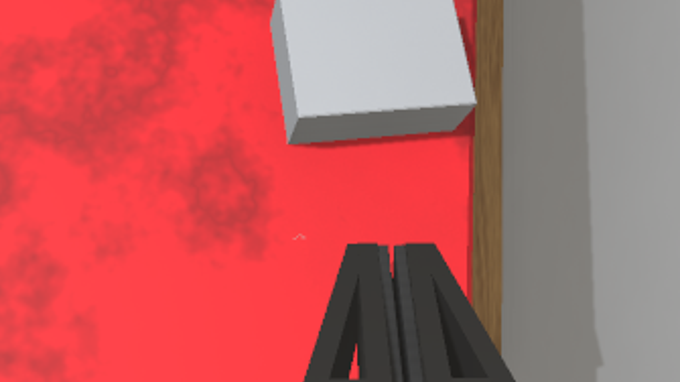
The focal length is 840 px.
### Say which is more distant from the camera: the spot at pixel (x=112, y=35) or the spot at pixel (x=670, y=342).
the spot at pixel (x=670, y=342)

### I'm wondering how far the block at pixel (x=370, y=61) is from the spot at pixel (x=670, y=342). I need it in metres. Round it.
0.53 metres

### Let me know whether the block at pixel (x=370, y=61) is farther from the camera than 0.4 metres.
nope

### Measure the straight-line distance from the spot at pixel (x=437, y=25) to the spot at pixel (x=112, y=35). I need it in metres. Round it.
0.08 metres

